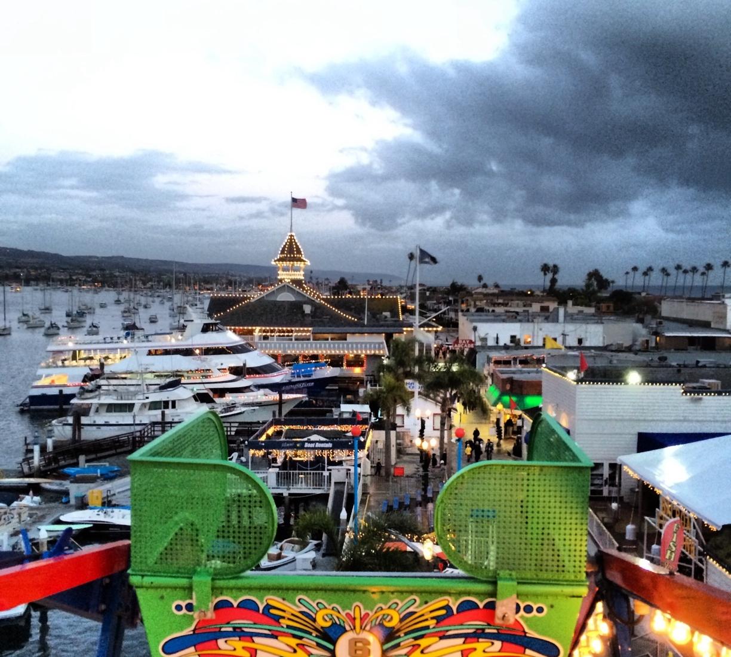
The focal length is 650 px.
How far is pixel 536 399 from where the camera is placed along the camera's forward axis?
2794 cm

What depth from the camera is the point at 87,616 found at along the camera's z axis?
4223mm

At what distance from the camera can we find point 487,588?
4.04 metres

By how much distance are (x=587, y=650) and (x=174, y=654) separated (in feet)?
11.5

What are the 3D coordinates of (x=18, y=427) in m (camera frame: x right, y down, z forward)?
(-22.29, 6.34, 41.69)

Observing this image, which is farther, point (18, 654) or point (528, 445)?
point (18, 654)

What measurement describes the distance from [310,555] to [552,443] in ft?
37.9

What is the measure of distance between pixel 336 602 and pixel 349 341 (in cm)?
4835

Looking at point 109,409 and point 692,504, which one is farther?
point 109,409

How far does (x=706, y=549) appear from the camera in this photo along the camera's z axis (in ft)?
38.4

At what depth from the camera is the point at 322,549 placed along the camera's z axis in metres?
16.5

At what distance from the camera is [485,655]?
4.03 meters

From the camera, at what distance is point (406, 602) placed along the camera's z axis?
4059mm

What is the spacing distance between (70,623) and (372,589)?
17.6 meters

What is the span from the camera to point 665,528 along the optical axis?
763 cm

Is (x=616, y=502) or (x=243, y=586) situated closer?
(x=243, y=586)

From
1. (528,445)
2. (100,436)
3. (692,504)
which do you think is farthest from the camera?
(100,436)

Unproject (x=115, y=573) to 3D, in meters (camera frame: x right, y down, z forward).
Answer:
(-1.65, 1.62, 4.29)

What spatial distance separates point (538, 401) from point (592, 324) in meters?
22.2

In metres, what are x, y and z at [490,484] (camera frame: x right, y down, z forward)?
(0.78, 0.98, 4.08)

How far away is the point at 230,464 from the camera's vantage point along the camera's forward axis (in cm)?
408

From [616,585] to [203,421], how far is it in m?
3.25

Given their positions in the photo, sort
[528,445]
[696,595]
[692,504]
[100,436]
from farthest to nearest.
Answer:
[100,436] > [692,504] > [528,445] > [696,595]
